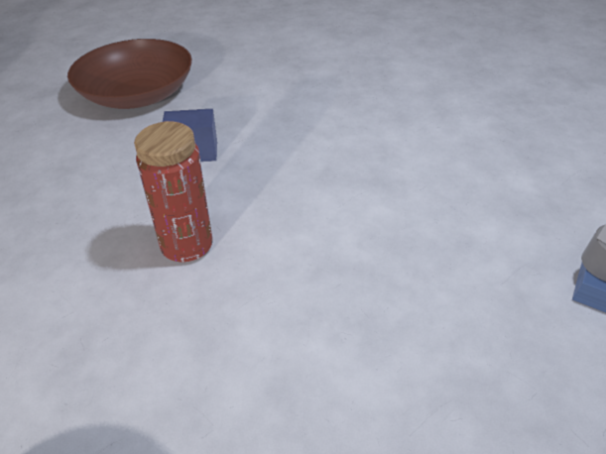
The Euclidean distance from the jar near 175,189 to the bowl near 130,72 measures 471 mm.
Checking the jar near 175,189 against the bowl near 130,72, the farther from the camera turns out to be the bowl.
From the lens, the surface at 192,239 is about 511 mm away.
